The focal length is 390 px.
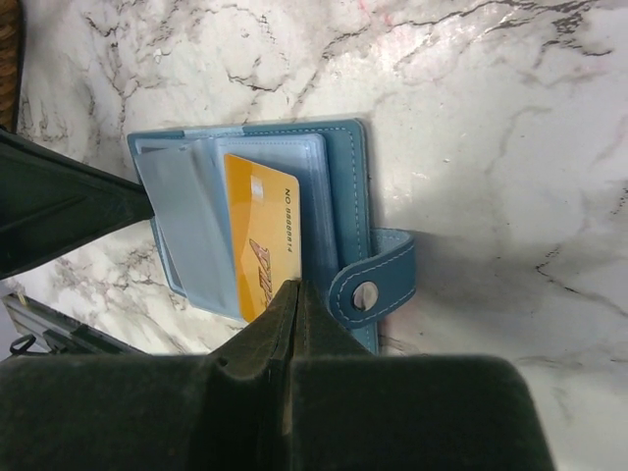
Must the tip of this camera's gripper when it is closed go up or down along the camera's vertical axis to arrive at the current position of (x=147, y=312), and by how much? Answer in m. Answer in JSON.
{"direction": "down", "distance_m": 0.040}

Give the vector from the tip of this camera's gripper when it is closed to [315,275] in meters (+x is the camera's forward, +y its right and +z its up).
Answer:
(0.008, 0.006, 0.004)

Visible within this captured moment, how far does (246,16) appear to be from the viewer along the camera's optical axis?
0.479 ft

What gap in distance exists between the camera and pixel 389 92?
0.12 metres

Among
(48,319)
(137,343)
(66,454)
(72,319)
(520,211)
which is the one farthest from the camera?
(48,319)

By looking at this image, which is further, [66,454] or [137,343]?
[137,343]

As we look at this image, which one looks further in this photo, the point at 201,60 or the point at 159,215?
the point at 159,215

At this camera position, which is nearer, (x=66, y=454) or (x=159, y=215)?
(x=66, y=454)

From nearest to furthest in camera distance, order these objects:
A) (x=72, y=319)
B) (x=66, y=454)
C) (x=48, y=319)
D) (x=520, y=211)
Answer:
(x=66, y=454)
(x=520, y=211)
(x=72, y=319)
(x=48, y=319)

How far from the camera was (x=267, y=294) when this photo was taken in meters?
0.17

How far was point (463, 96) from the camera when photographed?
0.11 meters

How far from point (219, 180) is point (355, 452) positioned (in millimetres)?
163

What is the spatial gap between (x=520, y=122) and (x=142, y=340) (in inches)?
13.11

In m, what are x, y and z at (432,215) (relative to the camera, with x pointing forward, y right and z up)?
(0.131, 0.039, 0.008)

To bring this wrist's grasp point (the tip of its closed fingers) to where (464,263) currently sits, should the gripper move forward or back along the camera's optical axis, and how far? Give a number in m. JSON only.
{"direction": "back", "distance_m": 0.019}

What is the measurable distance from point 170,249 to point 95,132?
0.10m

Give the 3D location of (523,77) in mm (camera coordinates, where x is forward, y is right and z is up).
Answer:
(101, 55, 43)

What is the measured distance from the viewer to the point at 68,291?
41.5cm

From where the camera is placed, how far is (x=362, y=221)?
0.14 metres

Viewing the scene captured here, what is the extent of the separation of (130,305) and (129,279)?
0.03m

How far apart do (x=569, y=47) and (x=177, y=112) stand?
165 millimetres

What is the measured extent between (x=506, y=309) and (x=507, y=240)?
25 mm

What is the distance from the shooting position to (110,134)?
23.8cm

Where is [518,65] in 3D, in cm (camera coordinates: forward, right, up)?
(10.1, 5.3, 4.6)

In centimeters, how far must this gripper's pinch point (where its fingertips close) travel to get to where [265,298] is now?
3.0

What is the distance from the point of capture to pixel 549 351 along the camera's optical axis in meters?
0.12

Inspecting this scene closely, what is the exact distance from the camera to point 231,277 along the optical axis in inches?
7.86
